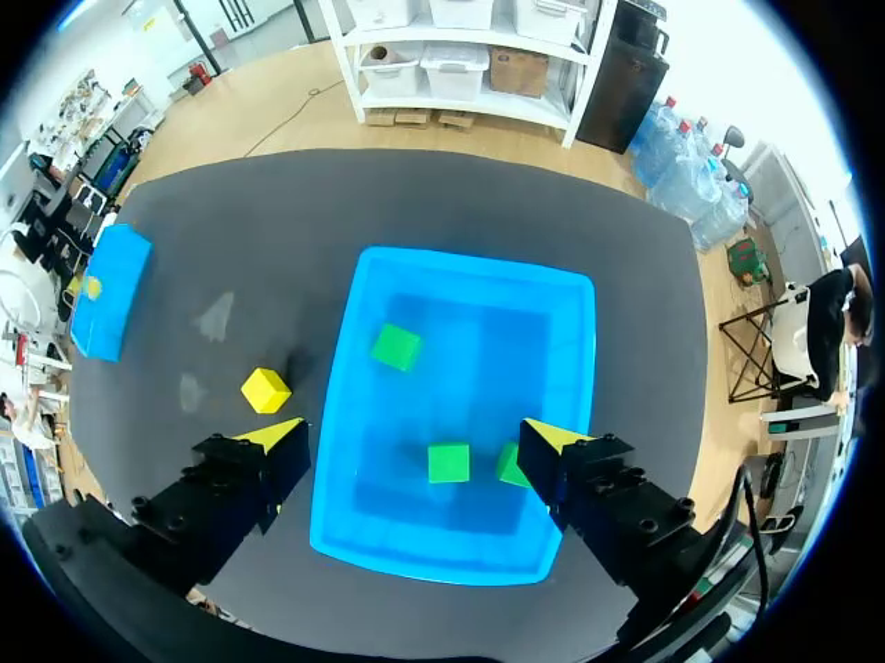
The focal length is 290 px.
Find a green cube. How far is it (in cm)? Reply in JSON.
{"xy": [397, 346], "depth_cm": 22.1}
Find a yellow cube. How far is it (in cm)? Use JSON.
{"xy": [266, 392], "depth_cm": 22.4}
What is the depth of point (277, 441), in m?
0.078
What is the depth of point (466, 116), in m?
1.184
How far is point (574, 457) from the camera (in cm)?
6.6
